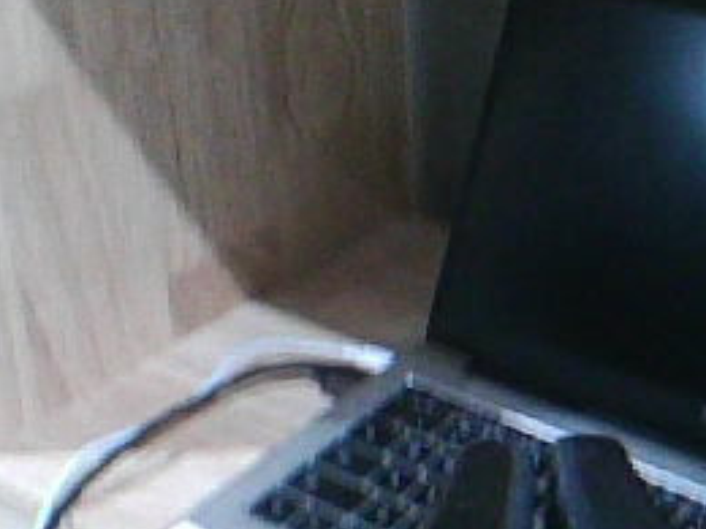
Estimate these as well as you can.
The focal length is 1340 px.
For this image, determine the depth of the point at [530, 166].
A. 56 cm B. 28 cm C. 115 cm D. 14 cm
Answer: A
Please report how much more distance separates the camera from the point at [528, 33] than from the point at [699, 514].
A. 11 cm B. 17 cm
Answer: A
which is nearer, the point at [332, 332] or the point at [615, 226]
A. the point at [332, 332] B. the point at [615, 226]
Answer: B
